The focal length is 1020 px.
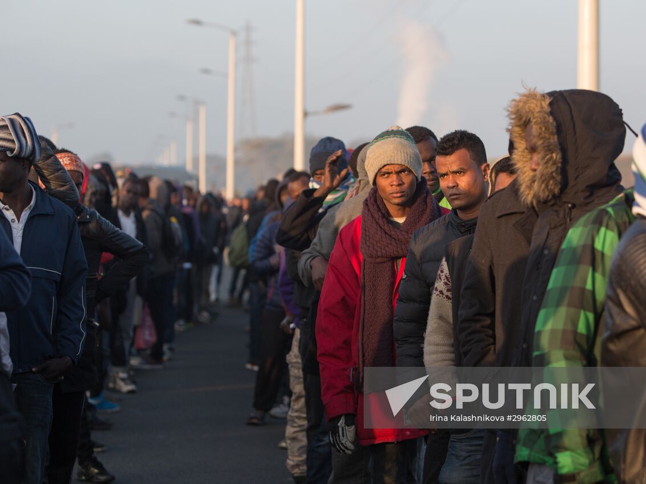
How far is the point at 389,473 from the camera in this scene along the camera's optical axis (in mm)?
5000

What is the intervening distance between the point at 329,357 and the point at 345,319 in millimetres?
209

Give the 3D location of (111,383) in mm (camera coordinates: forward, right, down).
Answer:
(11263, -2318, 1556)

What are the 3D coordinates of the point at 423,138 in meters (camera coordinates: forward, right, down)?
(6.43, 0.63, -0.65)

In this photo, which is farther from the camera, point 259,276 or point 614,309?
point 259,276

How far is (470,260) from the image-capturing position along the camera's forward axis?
3958mm

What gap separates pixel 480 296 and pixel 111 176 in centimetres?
650

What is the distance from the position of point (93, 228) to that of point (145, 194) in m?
5.88

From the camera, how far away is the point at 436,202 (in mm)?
5372

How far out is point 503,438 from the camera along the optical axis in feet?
11.9

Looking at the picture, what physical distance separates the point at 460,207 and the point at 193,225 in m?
12.1

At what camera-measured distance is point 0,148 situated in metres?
4.78

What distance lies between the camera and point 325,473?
20.0 feet

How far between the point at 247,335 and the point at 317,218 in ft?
32.3

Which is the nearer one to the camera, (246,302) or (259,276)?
(259,276)

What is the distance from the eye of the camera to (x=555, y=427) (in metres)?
3.06

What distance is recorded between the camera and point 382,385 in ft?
16.2

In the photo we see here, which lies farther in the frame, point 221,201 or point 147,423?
point 221,201

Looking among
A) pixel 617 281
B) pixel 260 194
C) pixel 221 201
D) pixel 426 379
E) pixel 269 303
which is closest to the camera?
pixel 617 281

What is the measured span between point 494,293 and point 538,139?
0.69m

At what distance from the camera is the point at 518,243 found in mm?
3771

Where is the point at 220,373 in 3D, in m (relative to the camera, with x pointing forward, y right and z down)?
(12.48, -1.25, 1.60)

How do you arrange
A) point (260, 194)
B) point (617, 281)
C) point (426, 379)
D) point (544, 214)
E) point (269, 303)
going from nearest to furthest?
point (617, 281)
point (544, 214)
point (426, 379)
point (269, 303)
point (260, 194)
